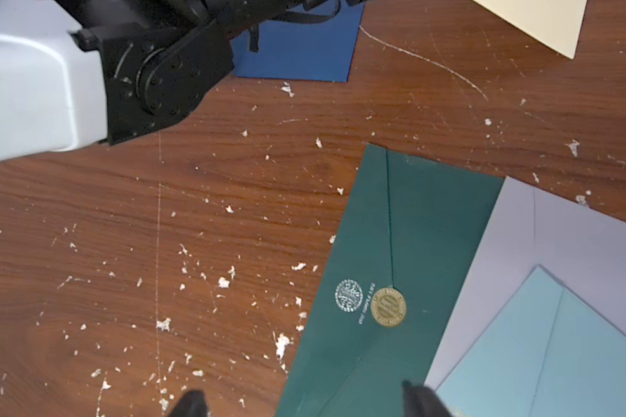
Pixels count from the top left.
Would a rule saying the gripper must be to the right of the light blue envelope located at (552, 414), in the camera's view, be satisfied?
No
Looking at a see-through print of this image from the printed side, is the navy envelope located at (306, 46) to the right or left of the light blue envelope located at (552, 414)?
Left
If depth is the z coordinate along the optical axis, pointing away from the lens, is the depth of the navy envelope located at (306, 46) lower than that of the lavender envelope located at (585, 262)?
No
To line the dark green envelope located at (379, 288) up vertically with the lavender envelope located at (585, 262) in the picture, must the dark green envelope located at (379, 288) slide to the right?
Yes
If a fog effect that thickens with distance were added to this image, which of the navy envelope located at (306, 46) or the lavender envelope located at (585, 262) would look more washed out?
The navy envelope
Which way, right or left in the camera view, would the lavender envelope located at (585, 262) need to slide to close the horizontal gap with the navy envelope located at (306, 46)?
Left
